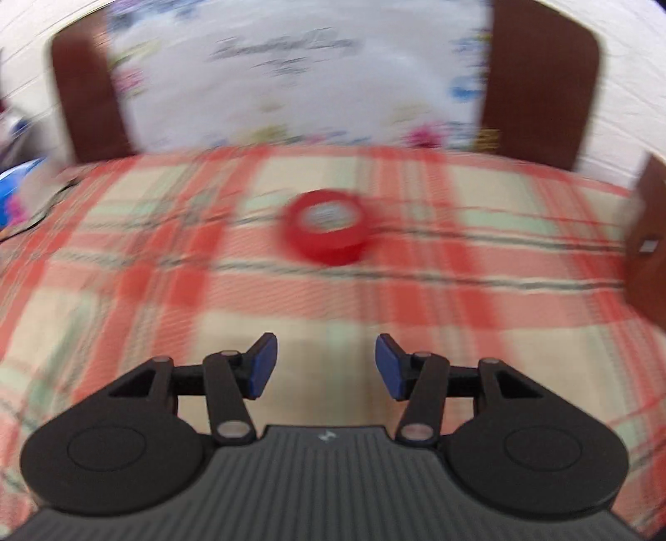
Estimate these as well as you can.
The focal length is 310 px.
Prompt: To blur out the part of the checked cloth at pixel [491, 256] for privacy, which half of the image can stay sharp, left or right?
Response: left

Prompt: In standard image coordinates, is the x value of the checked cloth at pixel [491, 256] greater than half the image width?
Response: yes

